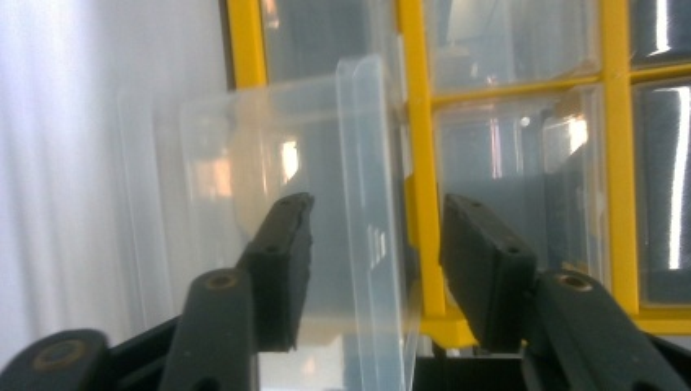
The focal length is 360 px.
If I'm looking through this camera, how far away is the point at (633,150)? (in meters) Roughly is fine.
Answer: Close to 0.18 meters.
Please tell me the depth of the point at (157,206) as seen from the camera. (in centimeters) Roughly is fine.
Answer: Somewhere near 16 centimeters.
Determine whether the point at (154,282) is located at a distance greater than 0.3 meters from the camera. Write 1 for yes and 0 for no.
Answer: 0
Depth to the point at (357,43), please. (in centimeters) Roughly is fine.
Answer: The depth is 20 centimeters.
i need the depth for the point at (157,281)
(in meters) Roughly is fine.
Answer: The camera is 0.15 meters from the point at (157,281).
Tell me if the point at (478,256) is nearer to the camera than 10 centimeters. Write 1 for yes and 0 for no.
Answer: 1
